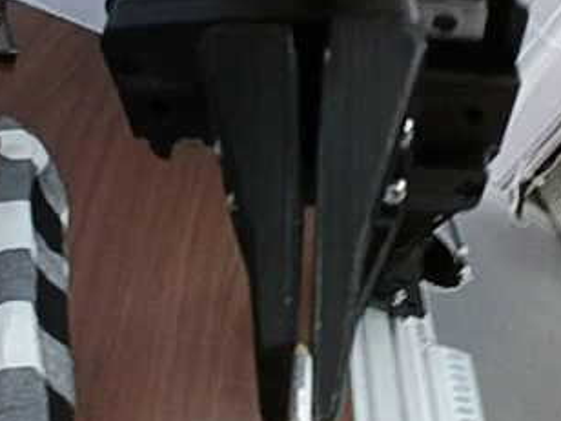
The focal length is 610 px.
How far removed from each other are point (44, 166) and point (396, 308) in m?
0.31

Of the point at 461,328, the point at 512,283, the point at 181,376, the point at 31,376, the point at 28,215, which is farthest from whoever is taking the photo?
the point at 512,283

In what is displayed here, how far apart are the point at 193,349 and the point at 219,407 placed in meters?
0.04

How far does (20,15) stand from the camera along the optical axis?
563 mm

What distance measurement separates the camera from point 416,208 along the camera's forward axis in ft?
0.56

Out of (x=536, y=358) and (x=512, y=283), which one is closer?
(x=536, y=358)

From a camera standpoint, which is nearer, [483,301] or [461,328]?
[461,328]

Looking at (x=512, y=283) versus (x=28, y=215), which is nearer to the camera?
(x=28, y=215)

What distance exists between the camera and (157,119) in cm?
16.7

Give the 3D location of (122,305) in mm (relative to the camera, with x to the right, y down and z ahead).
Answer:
(-104, 63, 396)

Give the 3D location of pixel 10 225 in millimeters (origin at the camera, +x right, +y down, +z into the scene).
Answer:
(-148, 8, 315)

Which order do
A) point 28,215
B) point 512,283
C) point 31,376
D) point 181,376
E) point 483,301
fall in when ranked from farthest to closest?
point 512,283, point 483,301, point 181,376, point 28,215, point 31,376

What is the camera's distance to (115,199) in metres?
0.46

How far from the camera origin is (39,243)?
13.36 inches

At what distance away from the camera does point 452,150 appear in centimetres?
15.9

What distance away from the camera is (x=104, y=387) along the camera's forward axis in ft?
1.14

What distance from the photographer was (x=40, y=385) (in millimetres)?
249

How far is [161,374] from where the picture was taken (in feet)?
1.22

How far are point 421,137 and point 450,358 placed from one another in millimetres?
404

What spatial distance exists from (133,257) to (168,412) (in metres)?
0.12

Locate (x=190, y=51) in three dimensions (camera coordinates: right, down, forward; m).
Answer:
(-0.020, -0.035, 0.130)

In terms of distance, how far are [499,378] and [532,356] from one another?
7.1cm

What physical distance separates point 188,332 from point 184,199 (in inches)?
5.09
